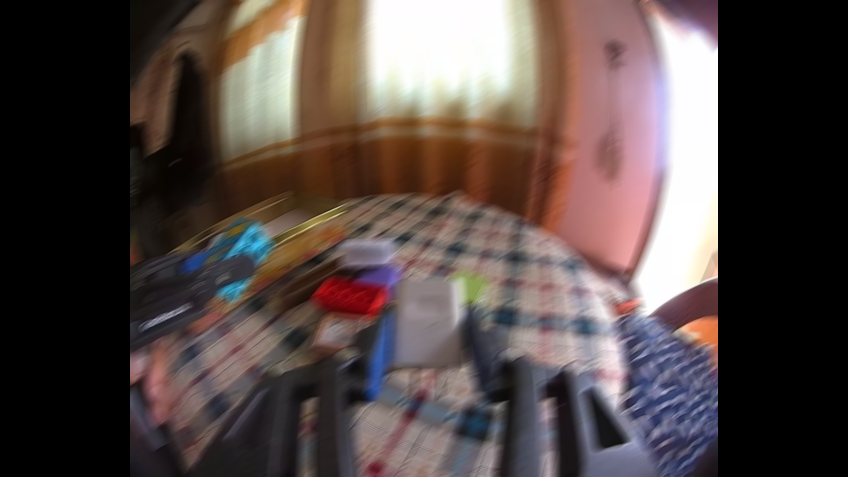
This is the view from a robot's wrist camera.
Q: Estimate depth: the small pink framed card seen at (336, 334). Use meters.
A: The small pink framed card seen at (336, 334) sits about 0.160m away.
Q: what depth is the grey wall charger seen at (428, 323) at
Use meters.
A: Maybe 0.104m.
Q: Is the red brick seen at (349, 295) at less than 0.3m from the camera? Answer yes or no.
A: Yes.
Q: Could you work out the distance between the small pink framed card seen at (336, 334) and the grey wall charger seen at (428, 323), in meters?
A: 0.097m
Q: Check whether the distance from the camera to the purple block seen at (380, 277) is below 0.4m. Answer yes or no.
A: Yes.
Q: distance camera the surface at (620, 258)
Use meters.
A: It's about 0.693m away.
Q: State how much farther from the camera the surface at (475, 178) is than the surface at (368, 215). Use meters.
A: The surface at (475, 178) sits 0.235m further back.
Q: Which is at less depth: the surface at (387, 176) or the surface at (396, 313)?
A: Pretty sure it's the surface at (396, 313).
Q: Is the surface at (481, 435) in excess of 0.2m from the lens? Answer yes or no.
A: No.
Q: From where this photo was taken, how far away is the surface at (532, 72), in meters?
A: I'd say 0.417m.
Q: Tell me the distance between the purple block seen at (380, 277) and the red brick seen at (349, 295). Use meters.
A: About 0.036m.
